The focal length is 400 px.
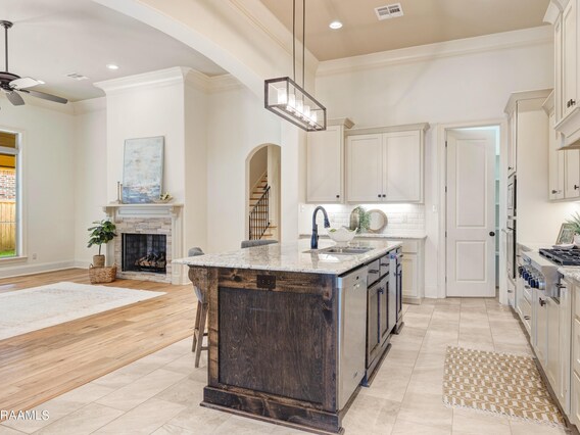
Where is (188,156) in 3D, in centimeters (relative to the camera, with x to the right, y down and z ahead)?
(-177, -106, 694)

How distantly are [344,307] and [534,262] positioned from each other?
153 cm

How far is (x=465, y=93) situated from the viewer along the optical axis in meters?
5.66

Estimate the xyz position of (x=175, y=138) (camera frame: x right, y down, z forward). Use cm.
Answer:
(-201, -138, 693)

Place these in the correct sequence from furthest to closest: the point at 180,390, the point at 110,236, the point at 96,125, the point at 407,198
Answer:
the point at 96,125
the point at 110,236
the point at 407,198
the point at 180,390

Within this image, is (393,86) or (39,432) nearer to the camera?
(39,432)

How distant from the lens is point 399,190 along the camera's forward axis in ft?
18.7

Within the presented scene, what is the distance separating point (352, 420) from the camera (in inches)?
94.2

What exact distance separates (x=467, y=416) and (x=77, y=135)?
9.27 m

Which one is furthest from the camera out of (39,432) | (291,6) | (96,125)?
(96,125)

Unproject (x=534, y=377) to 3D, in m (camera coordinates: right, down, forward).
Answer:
(1.83, 1.20, 3.00)

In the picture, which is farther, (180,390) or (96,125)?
(96,125)

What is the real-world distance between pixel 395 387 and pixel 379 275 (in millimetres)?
818

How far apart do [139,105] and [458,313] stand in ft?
20.6

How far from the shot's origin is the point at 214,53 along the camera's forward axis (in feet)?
14.7

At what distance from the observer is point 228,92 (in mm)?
7254

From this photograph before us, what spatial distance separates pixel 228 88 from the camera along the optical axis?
7.22 metres

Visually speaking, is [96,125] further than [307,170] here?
Yes

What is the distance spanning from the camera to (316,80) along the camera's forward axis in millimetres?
6461

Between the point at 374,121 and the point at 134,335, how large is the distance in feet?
14.6

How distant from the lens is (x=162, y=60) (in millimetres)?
6377

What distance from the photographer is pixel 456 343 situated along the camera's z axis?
379 cm

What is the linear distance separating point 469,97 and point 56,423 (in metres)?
5.89
